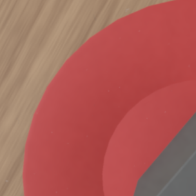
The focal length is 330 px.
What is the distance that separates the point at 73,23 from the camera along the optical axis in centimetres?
23.7

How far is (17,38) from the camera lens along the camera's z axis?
9.72 inches

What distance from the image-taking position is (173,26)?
0.207 meters

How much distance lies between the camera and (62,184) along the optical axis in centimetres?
23.7

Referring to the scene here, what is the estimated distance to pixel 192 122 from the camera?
0.202 metres

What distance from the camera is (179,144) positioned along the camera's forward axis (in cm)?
18.7
